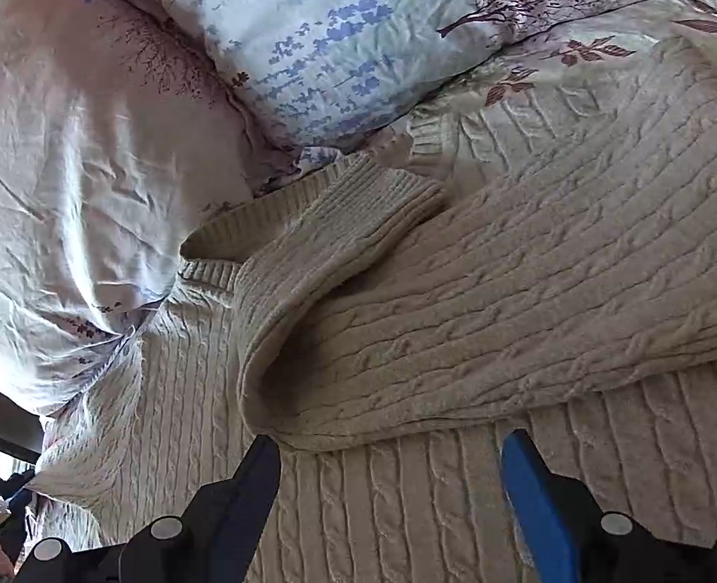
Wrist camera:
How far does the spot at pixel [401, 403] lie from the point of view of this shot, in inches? It's roughly 7 inches from the lens.
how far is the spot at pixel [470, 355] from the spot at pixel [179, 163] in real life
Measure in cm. About 23 centimetres.
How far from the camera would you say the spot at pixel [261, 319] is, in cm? Depth: 21 centimetres.
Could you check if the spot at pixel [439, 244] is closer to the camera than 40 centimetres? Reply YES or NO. YES
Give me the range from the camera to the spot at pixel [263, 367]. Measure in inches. Approximately 8 inches.
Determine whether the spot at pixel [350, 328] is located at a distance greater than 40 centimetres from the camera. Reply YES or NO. NO
